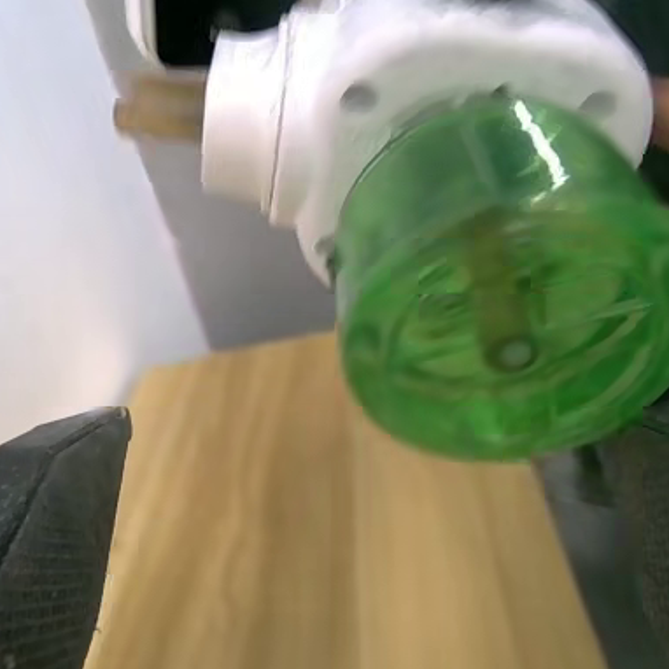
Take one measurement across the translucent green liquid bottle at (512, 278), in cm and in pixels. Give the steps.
Actual size ≈ 4.8 cm
Edges: (473, 103), (551, 449)
Apparent size = sqrt((551 - 473)^2 + (449 - 103)^2) = 355 px
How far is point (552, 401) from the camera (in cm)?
9.2
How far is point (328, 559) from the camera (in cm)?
36.7
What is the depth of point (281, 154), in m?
0.104
